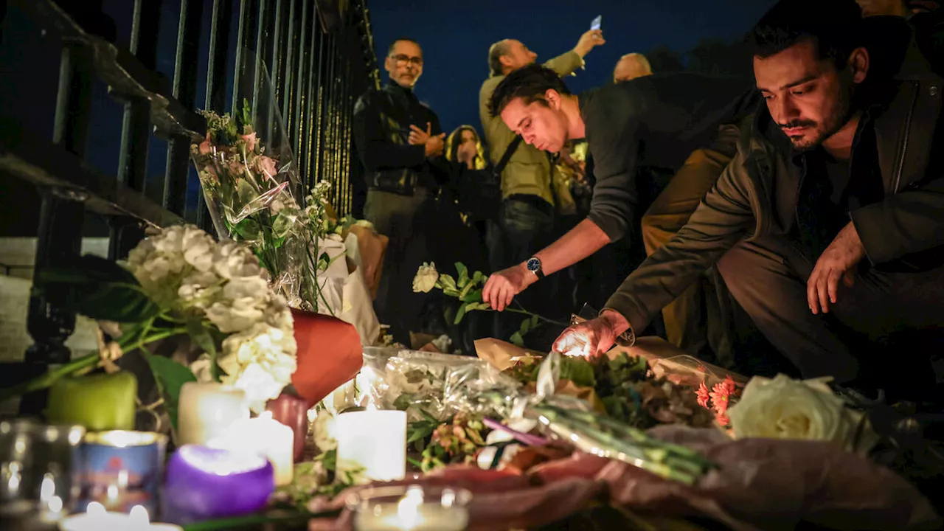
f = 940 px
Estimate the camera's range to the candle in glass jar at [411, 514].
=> 24.8 in
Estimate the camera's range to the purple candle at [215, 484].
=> 28.1 in
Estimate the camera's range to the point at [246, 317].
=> 34.2 in
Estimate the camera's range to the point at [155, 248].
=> 33.9 in
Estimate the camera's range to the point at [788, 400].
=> 32.7 in
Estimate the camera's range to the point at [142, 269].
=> 33.5 in
